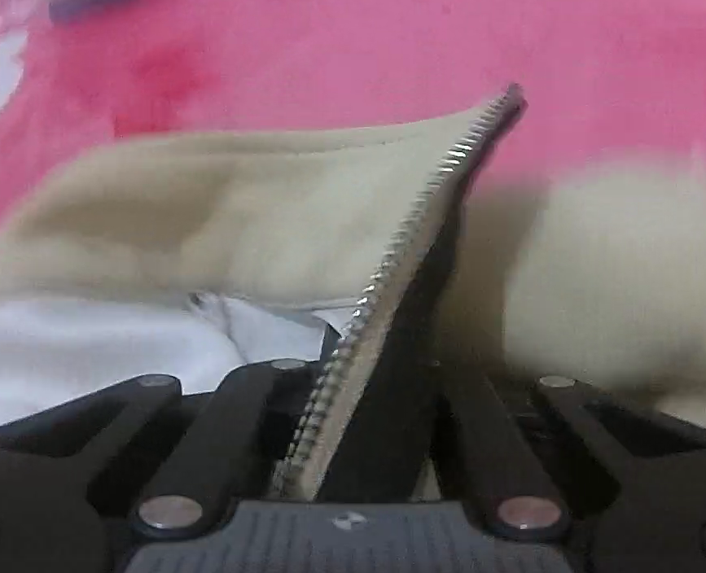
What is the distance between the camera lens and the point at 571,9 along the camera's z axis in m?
0.32

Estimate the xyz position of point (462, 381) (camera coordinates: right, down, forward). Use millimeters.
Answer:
(18, 16, 99)

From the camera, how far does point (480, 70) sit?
0.31m

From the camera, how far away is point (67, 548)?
54mm

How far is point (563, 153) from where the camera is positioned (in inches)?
9.90

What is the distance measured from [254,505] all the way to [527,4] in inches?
13.91

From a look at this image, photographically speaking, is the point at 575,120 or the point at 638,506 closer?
the point at 638,506

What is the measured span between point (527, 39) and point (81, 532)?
0.33 m

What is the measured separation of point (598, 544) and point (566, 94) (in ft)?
0.86

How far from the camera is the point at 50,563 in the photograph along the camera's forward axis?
5.1cm

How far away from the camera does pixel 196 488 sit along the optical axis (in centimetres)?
6.7

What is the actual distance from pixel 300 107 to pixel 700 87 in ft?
0.73

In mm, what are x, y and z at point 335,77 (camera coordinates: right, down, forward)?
(-11, -126, 351)

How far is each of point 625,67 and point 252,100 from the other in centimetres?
22.5

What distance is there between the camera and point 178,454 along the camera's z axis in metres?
0.07

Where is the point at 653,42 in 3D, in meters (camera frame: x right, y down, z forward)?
(0.160, -0.126, 0.274)

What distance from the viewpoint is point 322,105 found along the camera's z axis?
0.34 m

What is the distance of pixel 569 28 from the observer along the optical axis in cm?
30.5

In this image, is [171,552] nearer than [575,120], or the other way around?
[171,552]
